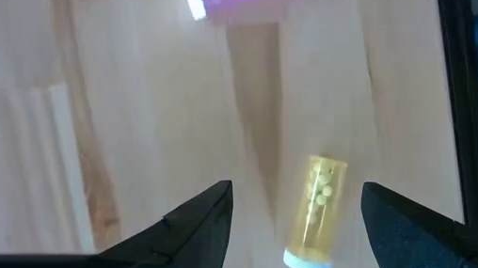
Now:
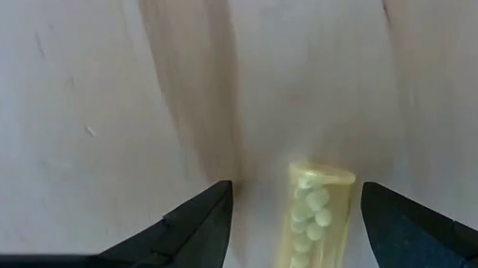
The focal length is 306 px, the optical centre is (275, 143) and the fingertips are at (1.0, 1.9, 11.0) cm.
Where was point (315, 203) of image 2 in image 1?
[322, 181]
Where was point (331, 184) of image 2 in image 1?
[333, 168]
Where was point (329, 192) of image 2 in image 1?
[331, 175]
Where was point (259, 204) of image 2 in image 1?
[288, 178]
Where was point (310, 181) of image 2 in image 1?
[321, 165]
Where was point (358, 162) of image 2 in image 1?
[350, 156]
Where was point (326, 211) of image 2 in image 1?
[328, 187]
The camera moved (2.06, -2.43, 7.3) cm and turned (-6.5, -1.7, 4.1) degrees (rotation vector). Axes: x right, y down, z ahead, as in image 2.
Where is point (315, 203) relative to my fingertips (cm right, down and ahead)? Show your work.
Same point in image 1: (322, 181)
Lens distortion: small
Corrected for the turn = (322, 181) rotated by (6.5, 1.7, -4.1) degrees = (332, 142)
Shift in y = 142 - 203 = -61 px
Pixels from centre = 142 - 143 = -1 px
Depth = (focal length · move down - pixels from centre · move ahead) / shift = (306 · (-2.43) - (-1) · 7.3) / (-61) = (-743.58 - (-7.3)) / (-61) = -736.28 / (-61) = 12.1 cm
Right of the camera = (x - centre x) · depth / focal length = (315 - 275) · 12.1 / 306 = 1.6 cm
Down from the camera = (y - centre y) · depth / focal length = (203 - 143) · 12.1 / 306 = 2.4 cm
From the fingertips = (right, down, depth) - fingertips = (1.6, 2.4, 12.1) - (1.0, 1.9, 11.0) = (0.6, 0.5, 1.1) cm
If I closed now, would that point be between the fingertips? maybe
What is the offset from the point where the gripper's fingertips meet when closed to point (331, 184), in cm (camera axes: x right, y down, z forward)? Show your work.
Same point in image 1: (333, 168)
Lens distortion: small
Corrected for the turn = (333, 168) rotated by (6.5, 1.7, -4.1) degrees = (343, 129)
Shift in y = 129 - 184 = -55 px
Pixels from centre = 129 - 143 = -14 px
Depth = (focal length · move down - pixels from centre · move ahead) / shift = (306 · (-2.43) - (-14) · 7.3) / (-55) = (-743.58 - (-102.2)) / (-55) = -641.38 / (-55) = 11.7 cm
Right of the camera = (x - centre x) · depth / focal length = (331 - 275) · 11.7 / 306 = 2.1 cm
Down from the camera = (y - centre y) · depth / focal length = (184 - 143) · 11.7 / 306 = 1.6 cm
From the fingertips = (right, down, depth) - fingertips = (2.1, 1.6, 11.7) - (1.0, 1.9, 11.0) = (1.1, -0.3, 0.7) cm
If I closed now, would that point be between the fingertips? maybe
